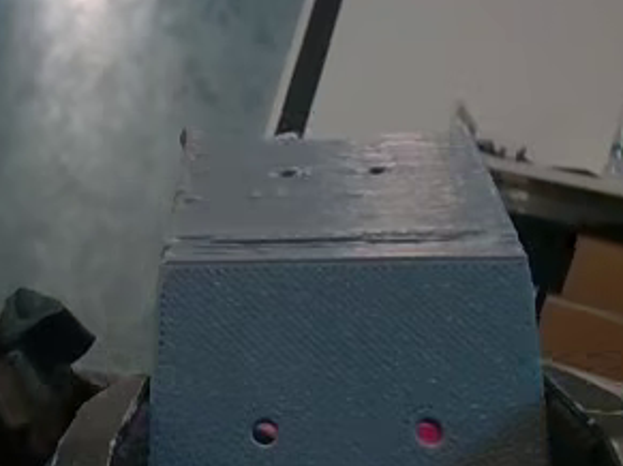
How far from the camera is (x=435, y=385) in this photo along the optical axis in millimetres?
96

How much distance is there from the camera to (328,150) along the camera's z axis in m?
0.137

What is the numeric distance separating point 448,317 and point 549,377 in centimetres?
1.3

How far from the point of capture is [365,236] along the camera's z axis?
106 millimetres

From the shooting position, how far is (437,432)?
9.5cm

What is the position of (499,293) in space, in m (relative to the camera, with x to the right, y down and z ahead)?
(0.021, 0.007, 0.100)

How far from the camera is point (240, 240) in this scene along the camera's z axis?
106 mm

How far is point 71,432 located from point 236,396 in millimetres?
19

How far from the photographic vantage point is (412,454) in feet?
0.310

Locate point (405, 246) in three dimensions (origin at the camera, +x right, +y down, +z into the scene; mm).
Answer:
(11, 2, 103)

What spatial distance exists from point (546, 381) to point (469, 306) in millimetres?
12

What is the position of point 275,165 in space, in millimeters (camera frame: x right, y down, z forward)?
(-6, -10, 132)

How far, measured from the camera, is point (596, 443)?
8.5 centimetres

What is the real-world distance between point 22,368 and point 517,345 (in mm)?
240

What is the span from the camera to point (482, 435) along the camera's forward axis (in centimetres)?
9.5

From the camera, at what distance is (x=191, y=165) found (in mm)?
133

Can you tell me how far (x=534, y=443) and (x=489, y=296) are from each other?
0.055ft

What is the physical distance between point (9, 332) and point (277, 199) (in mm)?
226
